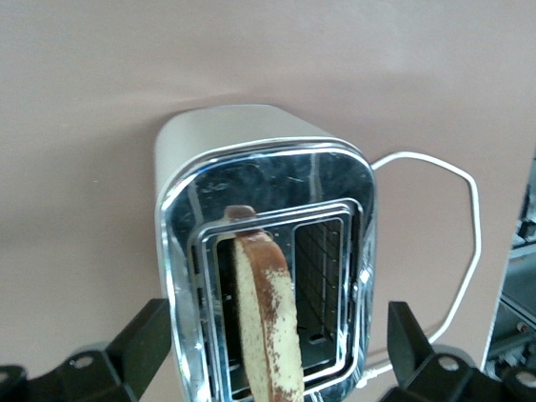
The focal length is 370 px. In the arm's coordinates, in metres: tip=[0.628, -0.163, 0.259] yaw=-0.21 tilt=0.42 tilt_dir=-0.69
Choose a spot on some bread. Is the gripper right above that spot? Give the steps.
Bread: at (266, 316)
Where the gripper would land: (262, 272)
Gap right in the image ≈ -0.004 m
Gap up in the image ≈ -0.016 m
Image right, in the arm's axes = (cos(yaw), sin(yaw)) = (cos(-0.21), sin(-0.21)) = (0.978, -0.208)
Image up, in the arm's axes = (-sin(yaw), cos(yaw)) = (0.208, 0.978)
Move = gap right * image right + gap up * image up = -0.004 * (0.978, -0.208) + (-0.016) * (0.208, 0.978) = (-0.007, -0.015) m
New position = tip + move = (0.628, -0.163) + (-0.007, -0.015) = (0.621, -0.178) m
Distance to move = sqrt((-0.007)^2 + (-0.015)^2) = 0.017 m
Lined up (within 0.02 m)? 0.017 < 0.02, so yes
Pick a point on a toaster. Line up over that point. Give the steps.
Toaster: at (205, 150)
Where the gripper would land: (262, 272)
Gap right in the image ≈ -0.017 m
Gap up in the image ≈ 0.055 m
Image right, in the arm's axes = (cos(yaw), sin(yaw)) = (cos(-0.21), sin(-0.21)) = (0.978, -0.208)
Image up, in the arm's axes = (-sin(yaw), cos(yaw)) = (0.208, 0.978)
Move = gap right * image right + gap up * image up = -0.017 * (0.978, -0.208) + 0.055 * (0.208, 0.978) = (-0.005, 0.057) m
New position = tip + move = (0.628, -0.163) + (-0.005, 0.057) = (0.623, -0.106) m
Distance to move = sqrt((-0.005)^2 + 0.057^2) = 0.057 m
Lined up to begin with (within 0.02 m)? 0.057 >= 0.02, so no
